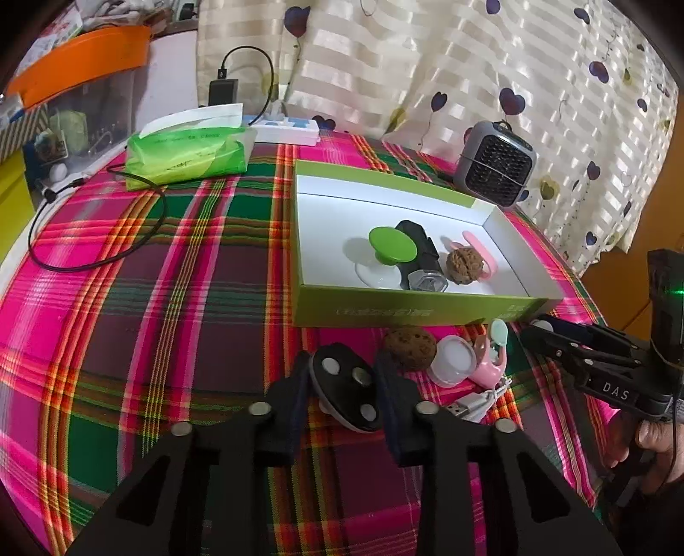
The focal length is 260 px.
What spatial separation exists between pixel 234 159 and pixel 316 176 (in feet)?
0.28

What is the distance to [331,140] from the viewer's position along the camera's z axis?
0.39 metres

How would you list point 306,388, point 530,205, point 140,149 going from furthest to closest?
point 530,205, point 140,149, point 306,388

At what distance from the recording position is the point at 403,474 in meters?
0.10

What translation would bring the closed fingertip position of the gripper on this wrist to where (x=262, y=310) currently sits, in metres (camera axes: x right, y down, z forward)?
(-0.045, -0.023, 0.016)

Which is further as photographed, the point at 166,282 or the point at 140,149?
the point at 140,149

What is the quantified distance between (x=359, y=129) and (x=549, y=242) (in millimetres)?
428

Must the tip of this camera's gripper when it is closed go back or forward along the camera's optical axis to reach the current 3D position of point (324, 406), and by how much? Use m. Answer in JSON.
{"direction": "back", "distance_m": 0.029}

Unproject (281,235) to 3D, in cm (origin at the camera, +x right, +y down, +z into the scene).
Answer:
(-4.5, -4.1, 19.2)

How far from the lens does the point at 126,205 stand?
0.575 feet

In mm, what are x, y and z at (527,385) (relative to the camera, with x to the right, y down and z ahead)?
(141, 72, 153)

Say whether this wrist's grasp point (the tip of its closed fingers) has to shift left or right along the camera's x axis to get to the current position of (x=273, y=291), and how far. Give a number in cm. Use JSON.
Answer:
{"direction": "left", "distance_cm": 4.1}

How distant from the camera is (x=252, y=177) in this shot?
24.4 centimetres

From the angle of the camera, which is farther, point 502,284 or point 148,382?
point 502,284

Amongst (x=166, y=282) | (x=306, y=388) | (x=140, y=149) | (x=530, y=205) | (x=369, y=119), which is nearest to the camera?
(x=306, y=388)

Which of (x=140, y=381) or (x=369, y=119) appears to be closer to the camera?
(x=140, y=381)

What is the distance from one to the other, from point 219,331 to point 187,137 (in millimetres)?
217

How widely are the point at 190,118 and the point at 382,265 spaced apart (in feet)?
0.80

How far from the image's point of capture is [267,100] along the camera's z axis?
35.2cm

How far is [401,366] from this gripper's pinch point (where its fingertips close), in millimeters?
32

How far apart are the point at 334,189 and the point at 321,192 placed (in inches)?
0.50

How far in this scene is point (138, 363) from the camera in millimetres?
104

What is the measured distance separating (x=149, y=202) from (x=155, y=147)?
0.225 feet

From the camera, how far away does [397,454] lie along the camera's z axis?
0.215ft

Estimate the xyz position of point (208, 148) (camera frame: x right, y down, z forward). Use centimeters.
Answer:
(-13.2, -14.0, 20.9)

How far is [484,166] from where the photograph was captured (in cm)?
32.3

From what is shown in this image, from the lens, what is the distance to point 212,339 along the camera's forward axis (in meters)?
0.13
